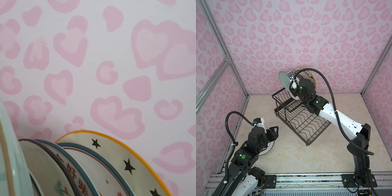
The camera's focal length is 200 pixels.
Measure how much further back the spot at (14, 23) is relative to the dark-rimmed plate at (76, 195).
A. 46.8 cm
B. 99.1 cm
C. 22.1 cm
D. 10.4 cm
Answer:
C.
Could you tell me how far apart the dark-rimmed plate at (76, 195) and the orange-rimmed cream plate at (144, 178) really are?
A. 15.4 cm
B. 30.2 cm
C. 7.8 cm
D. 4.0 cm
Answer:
C.
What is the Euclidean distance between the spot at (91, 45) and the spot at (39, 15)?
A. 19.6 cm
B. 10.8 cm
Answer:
B.
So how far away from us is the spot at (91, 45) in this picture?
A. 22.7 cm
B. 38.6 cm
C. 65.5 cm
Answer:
B.
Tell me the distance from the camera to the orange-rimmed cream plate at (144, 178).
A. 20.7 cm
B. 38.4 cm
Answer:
A.
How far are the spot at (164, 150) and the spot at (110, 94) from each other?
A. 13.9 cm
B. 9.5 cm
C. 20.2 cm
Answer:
A.
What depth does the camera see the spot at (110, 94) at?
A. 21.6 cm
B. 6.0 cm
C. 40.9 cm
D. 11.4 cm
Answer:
C.
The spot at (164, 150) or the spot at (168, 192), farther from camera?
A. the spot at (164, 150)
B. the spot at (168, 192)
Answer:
A.
